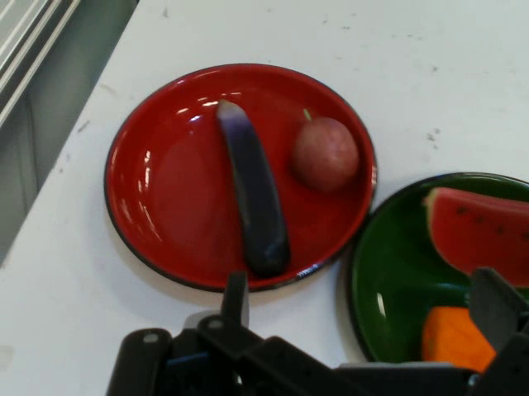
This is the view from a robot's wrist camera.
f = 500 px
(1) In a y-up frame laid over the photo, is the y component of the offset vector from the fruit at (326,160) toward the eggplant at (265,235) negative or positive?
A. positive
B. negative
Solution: B
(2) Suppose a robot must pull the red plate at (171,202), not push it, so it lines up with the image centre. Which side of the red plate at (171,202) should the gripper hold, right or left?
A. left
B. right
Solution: B
